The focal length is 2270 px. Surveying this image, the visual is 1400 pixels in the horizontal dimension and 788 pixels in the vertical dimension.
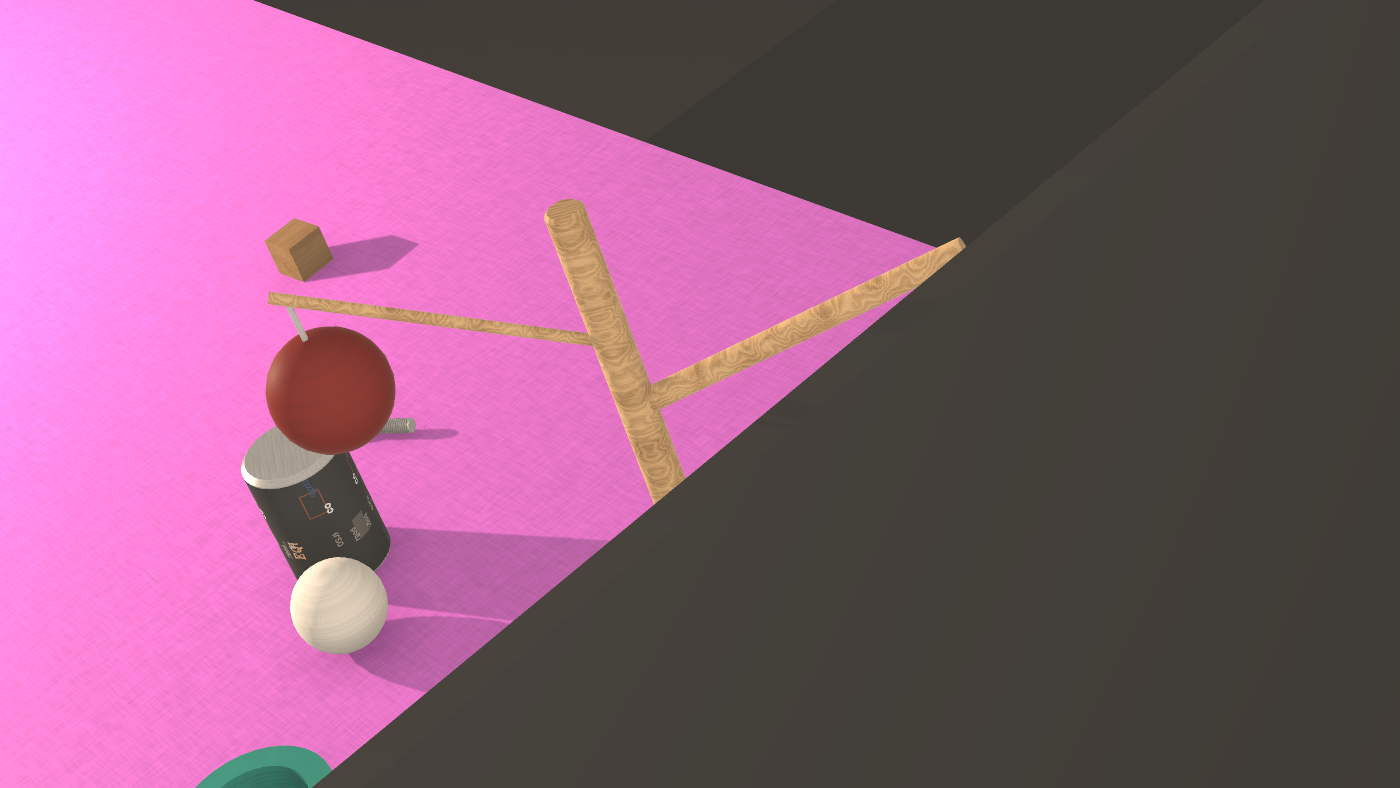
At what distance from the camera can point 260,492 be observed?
158.5 cm

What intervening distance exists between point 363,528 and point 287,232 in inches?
17.89

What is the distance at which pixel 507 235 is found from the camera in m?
1.96

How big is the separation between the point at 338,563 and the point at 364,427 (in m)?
0.41

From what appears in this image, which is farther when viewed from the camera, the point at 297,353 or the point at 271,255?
the point at 271,255

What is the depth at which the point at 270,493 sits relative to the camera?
1580 mm

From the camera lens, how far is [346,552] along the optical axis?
161.8 cm

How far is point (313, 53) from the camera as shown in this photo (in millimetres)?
2336

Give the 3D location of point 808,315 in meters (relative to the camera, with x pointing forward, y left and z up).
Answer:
(1.151, -0.055, 0.040)

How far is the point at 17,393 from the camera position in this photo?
197.6cm

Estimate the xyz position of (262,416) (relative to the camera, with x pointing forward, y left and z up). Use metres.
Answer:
(1.843, 0.354, -0.018)

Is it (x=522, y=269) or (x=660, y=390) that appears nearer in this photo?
(x=660, y=390)

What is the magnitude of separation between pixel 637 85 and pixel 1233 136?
2537 millimetres

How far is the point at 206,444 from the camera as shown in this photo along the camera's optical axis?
6.015 ft

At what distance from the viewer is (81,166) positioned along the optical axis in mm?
2281

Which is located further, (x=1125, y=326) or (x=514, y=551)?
(x=514, y=551)

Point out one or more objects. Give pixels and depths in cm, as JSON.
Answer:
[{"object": "ball", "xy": [330, 390], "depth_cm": 114.9}]

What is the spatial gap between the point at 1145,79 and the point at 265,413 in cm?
178.2
